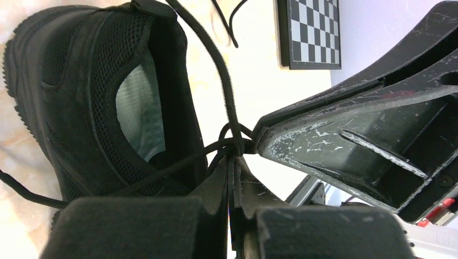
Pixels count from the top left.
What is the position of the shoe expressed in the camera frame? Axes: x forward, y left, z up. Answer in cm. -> (10.7, 6.4, 3.2)
